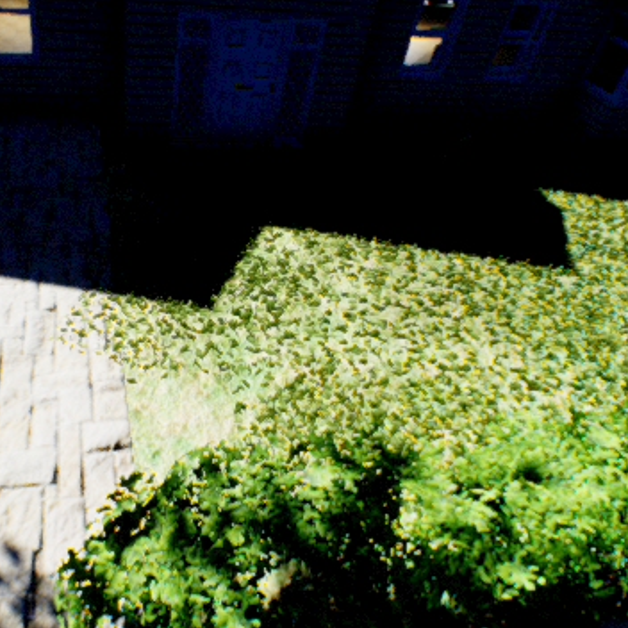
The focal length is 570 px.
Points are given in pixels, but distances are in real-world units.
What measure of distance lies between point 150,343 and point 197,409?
3.39ft

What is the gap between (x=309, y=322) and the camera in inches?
282

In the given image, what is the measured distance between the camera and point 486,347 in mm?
7573

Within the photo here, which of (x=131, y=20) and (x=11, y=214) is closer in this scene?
(x=11, y=214)

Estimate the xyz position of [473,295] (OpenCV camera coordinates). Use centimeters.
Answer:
(210, -28, 835)

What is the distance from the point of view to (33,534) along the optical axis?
4463 mm

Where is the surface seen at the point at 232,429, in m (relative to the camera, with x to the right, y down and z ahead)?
(-0.85, 1.14, 5.72)

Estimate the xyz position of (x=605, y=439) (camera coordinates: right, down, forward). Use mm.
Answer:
(1891, 823, 4277)

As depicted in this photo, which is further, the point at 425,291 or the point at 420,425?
the point at 425,291

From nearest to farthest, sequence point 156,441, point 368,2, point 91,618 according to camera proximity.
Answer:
point 91,618 → point 156,441 → point 368,2

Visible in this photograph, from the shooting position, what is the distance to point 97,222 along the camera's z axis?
771cm

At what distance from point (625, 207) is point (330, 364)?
7.51 meters

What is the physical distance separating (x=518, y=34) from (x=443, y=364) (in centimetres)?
1766

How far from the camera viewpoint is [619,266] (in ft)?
31.6

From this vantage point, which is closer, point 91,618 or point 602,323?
point 91,618

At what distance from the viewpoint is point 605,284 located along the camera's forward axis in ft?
30.1

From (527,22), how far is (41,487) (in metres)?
22.0

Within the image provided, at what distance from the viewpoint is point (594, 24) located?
1266 cm

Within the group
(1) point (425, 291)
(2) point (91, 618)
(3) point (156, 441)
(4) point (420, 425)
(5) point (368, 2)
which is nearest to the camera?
(2) point (91, 618)

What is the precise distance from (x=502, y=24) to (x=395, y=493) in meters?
11.1

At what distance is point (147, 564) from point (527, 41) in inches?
502

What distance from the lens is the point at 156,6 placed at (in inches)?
326

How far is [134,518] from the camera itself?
3.13 meters
